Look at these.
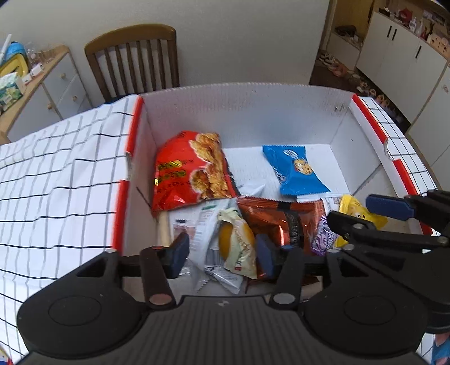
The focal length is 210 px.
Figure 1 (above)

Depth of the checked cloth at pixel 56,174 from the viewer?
It's roughly 11.1 in from the lens.
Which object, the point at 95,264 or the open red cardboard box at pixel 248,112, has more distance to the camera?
The open red cardboard box at pixel 248,112 is more distant.
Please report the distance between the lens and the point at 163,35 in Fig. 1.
Close to 26.1 in.
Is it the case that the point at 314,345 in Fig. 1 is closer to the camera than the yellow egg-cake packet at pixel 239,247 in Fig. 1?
yes
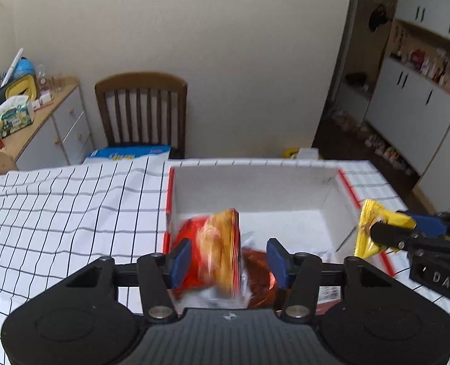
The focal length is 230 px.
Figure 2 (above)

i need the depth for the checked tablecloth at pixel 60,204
About 15.5 in from the camera.
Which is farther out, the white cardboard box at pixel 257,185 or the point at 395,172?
The point at 395,172 is further away.
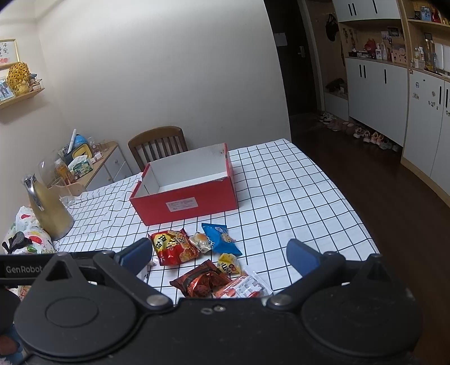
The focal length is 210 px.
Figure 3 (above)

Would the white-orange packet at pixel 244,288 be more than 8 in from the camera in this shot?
yes
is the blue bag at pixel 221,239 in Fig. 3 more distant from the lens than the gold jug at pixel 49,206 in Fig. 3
no
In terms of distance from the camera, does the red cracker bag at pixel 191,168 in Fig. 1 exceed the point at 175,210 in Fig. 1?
no
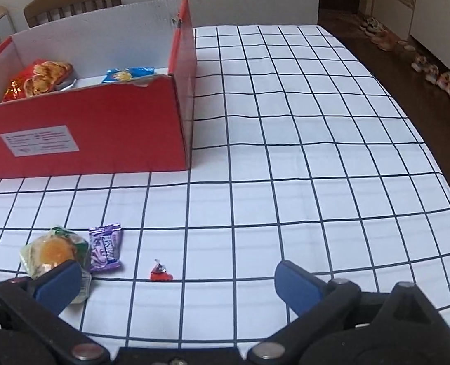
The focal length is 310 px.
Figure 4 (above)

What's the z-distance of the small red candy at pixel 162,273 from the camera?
Its depth is about 9.0 in.
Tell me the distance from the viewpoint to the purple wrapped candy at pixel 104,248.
9.2 in.
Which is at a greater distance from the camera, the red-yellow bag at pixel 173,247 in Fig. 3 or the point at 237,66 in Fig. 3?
It would be the point at 237,66 in Fig. 3.
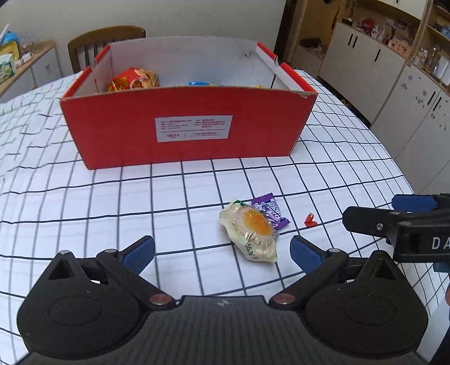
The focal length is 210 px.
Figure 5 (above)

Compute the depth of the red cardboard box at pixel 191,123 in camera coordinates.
About 8.4 in from the camera.
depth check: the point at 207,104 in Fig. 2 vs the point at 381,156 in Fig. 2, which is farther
The point at 381,156 in Fig. 2 is further away.
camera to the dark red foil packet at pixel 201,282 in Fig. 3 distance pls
Maybe 13.8 in.
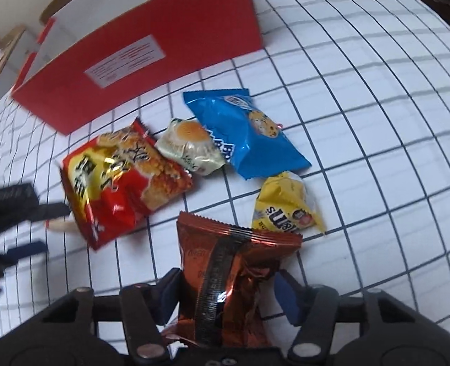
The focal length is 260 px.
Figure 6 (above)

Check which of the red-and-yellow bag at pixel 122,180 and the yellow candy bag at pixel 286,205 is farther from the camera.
The red-and-yellow bag is further away.
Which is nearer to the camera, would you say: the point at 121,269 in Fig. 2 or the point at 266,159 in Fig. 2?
The point at 121,269 in Fig. 2 sits closer.
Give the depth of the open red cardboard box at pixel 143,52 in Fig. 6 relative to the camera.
Around 9.4 in.
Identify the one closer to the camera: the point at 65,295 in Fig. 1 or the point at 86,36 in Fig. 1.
The closer one is the point at 65,295 in Fig. 1.
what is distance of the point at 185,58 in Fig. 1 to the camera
I'd say 34.8 in.
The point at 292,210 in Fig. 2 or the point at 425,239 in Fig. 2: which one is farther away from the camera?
Looks like the point at 292,210 in Fig. 2.
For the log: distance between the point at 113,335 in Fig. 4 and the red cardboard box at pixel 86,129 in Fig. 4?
They're about 6.8 in apart.
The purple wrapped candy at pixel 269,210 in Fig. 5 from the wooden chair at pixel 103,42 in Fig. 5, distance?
Around 45.8 in, point to point.
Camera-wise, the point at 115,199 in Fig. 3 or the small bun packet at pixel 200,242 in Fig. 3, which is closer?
The small bun packet at pixel 200,242 in Fig. 3, by the look of it.
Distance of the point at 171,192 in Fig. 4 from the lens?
The depth is 11.1 in.
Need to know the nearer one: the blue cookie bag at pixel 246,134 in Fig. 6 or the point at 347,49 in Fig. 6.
The blue cookie bag at pixel 246,134 in Fig. 6, by the look of it.
